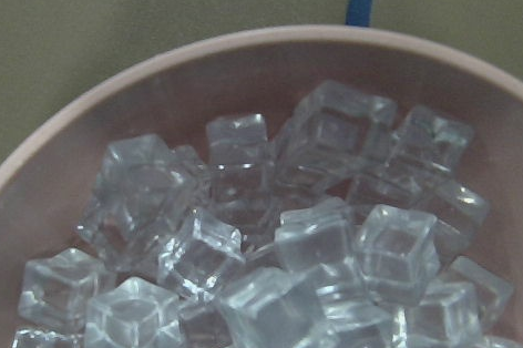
Which of the image's two halves, right or left, should you print if you want the ice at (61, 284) in the print?
left
If the ice were pushed to the left in the image, would it end up nearer the photo's centre?
no
